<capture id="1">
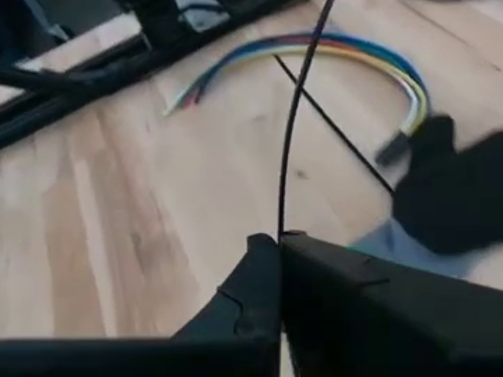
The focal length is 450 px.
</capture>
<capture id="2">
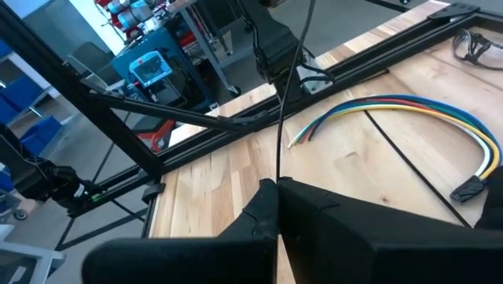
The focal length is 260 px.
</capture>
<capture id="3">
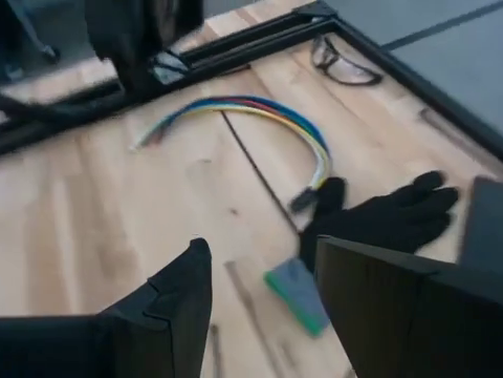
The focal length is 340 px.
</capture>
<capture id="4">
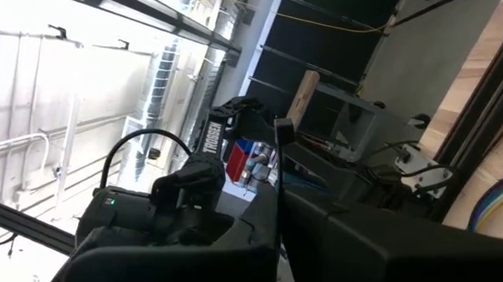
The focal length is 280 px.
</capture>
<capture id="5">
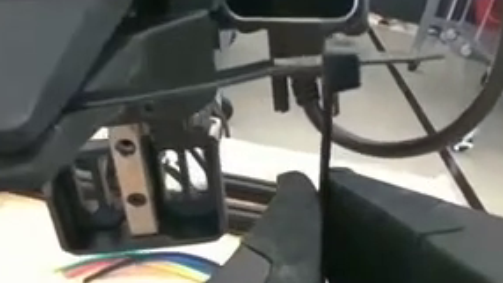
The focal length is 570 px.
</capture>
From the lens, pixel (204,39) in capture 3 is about 657 mm away.
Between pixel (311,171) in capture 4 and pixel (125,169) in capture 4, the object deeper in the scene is pixel (125,169) in capture 4.
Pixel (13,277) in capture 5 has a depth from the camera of 467 mm.
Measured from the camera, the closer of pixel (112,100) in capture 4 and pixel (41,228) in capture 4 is pixel (41,228) in capture 4.
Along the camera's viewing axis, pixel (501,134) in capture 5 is 3199 mm out.
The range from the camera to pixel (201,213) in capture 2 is 461 mm.
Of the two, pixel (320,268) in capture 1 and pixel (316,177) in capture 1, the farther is pixel (316,177) in capture 1.
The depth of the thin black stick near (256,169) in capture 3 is 460 mm.
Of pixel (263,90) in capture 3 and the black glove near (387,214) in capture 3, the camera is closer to the black glove near (387,214) in capture 3.
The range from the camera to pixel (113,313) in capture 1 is 393 mm.
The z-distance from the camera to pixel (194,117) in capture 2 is 527 mm.
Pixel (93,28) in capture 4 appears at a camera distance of 2774 mm.
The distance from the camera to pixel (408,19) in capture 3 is 2135 mm.
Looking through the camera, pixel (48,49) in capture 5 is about 94 mm away.
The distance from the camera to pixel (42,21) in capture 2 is 3723 mm.
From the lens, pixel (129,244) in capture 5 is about 199 mm away.
